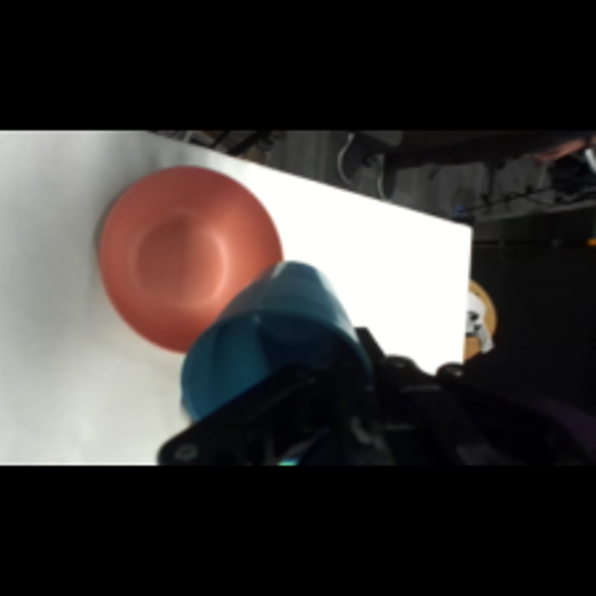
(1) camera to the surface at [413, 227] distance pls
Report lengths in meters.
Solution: Maybe 0.581 m.
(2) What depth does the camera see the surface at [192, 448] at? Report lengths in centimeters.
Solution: Looks like 8.2 cm.
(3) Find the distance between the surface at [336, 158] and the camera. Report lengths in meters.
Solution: Estimated at 2.437 m.
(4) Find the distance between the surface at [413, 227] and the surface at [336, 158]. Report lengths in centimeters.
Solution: Close to 209.0 cm.
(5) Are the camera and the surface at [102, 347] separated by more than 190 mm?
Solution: yep
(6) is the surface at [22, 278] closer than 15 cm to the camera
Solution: nope
